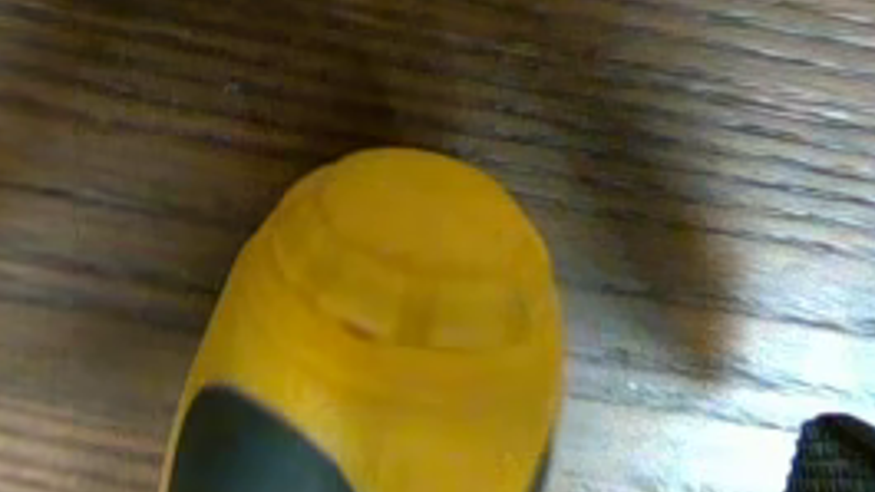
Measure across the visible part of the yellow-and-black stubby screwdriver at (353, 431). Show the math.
True size ≈ 2.7 cm
Opposite edges: (185, 393), (542, 475)
Apparent size = sqrt((542 - 185)^2 + (475 - 393)^2) = 366 px
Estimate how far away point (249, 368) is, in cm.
7.6
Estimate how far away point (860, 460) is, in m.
0.08
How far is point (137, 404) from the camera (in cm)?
10.7
